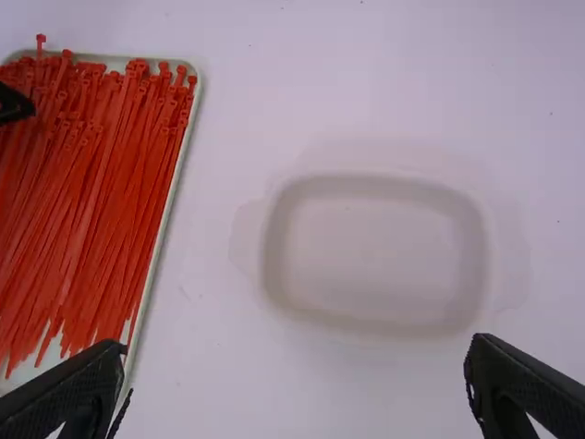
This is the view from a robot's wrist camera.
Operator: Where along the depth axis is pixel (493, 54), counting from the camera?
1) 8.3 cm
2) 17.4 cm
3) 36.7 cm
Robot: 3
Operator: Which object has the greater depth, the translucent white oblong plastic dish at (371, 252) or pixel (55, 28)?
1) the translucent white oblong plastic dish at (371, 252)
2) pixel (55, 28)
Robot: 2
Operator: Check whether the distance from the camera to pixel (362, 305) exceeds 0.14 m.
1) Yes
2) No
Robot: 1
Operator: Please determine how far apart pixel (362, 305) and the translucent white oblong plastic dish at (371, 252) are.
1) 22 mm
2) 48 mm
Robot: 2
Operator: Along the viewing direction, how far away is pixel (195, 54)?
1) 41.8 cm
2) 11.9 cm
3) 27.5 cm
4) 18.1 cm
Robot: 1
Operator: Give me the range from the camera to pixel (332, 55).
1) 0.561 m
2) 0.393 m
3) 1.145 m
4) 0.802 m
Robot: 2
